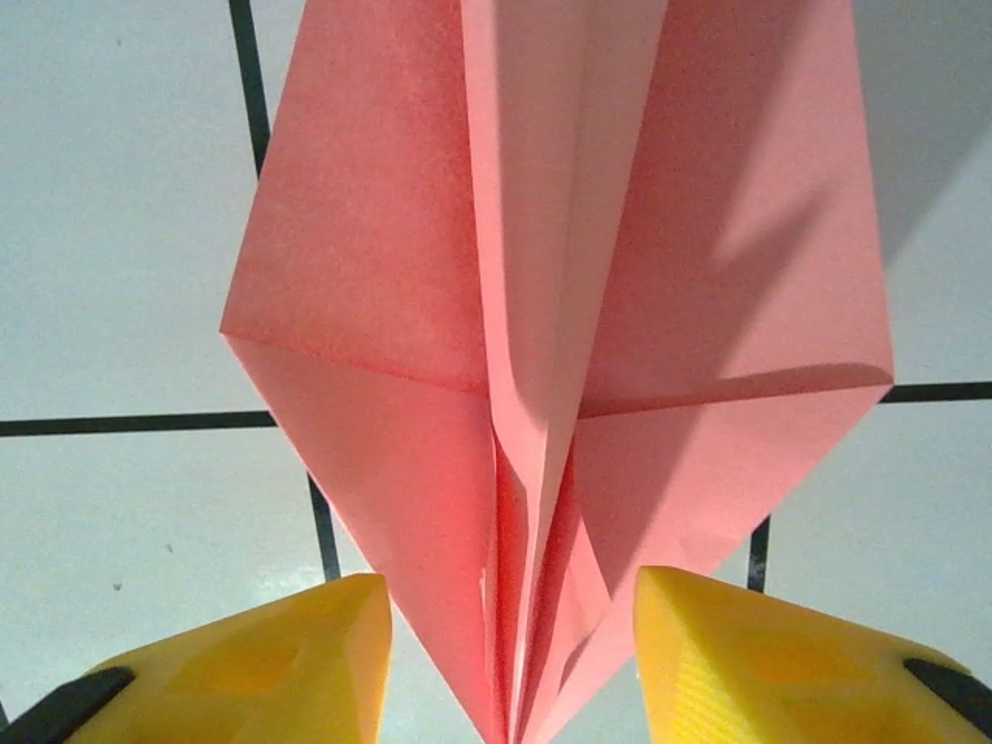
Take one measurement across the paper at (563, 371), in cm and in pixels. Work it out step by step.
Real size ≈ 9.9 cm
Edge pixels: (248, 371), (890, 371)
Size in the image = 890 - 248 = 642 px
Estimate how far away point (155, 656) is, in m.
0.07
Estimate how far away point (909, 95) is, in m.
0.11
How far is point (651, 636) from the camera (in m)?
0.08
